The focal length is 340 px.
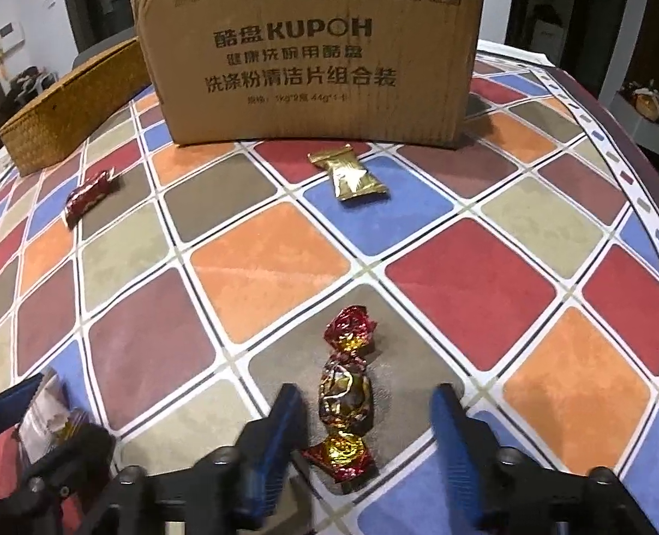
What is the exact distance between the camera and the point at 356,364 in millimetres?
116

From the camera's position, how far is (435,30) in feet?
0.504

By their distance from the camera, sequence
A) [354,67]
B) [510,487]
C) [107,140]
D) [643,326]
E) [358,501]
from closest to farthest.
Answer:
[510,487] < [358,501] < [643,326] < [354,67] < [107,140]

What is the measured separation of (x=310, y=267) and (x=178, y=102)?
0.183 m

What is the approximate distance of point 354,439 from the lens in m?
0.104

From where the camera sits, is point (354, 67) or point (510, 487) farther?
point (354, 67)

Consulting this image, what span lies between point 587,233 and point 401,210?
0.399 feet

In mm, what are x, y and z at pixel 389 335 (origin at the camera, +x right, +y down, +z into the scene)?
(25, 29, 138)

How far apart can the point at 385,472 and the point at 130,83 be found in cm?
58.5

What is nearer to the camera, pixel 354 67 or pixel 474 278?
pixel 474 278

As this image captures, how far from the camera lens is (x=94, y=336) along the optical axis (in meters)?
0.152

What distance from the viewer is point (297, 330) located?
0.144 metres

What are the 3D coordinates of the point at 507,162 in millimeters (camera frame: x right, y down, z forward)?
(127, -80, 213)

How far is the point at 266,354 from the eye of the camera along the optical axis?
0.138 m

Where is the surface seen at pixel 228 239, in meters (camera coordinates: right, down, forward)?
(-0.057, -0.016, 0.183)

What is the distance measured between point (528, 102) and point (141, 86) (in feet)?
1.815

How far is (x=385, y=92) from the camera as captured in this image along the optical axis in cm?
19.7

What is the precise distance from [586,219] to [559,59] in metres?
3.613

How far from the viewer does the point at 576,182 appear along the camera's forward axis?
199mm

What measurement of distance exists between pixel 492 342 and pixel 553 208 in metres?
0.115

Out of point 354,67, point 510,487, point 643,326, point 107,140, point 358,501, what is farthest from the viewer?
point 107,140

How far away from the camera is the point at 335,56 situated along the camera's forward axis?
0.182 meters

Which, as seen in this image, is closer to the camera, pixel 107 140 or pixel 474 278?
pixel 474 278
